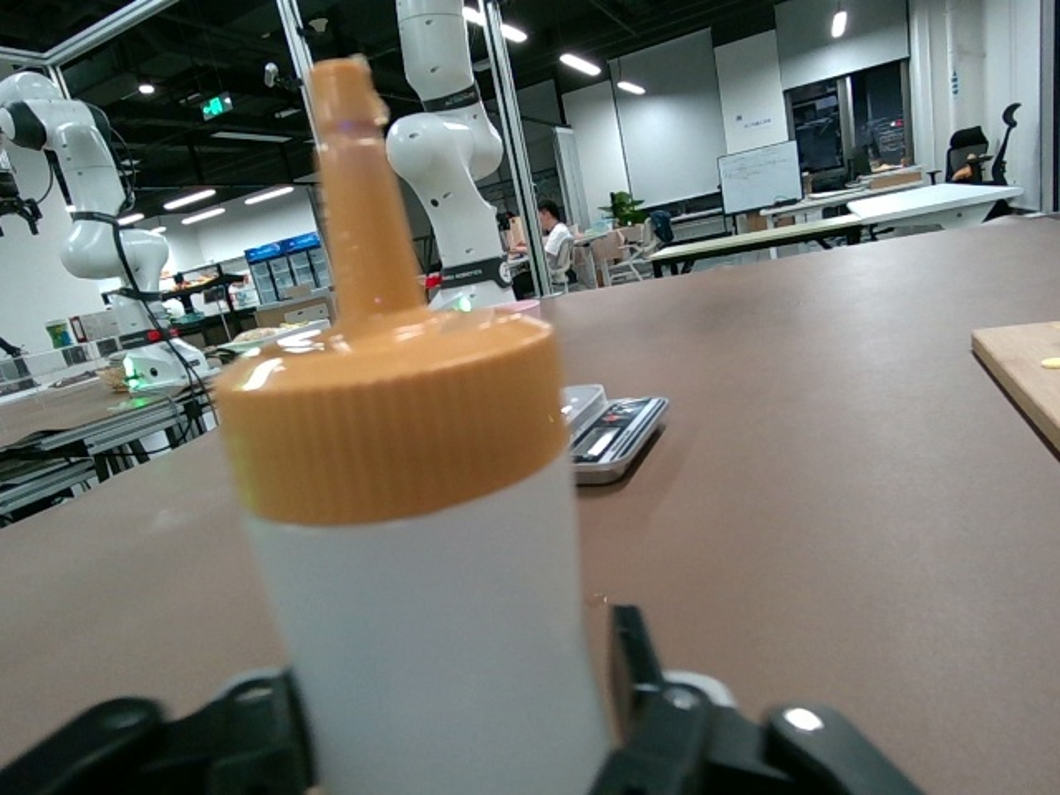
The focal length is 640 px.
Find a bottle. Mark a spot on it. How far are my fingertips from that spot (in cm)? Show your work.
Where the fingertips would meet: at (492, 633), depth ~ 16.4 cm
Bottle: at (414, 547), depth ~ 9.7 cm
Forward = object depth - fingertip depth = 9.7 - 16.4 = -6.7 cm
Right of the fingertips ~ -0.7 cm
Down from the fingertips ~ -3.8 cm
Straight-line distance = sqrt(forward**2 + right**2 + down**2) = sqrt((-6.7)**2 + (-0.7)**2 + (-3.8)**2) = 7.7 cm
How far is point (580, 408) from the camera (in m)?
0.511
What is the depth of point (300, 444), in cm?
9.3
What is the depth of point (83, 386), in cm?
201.6
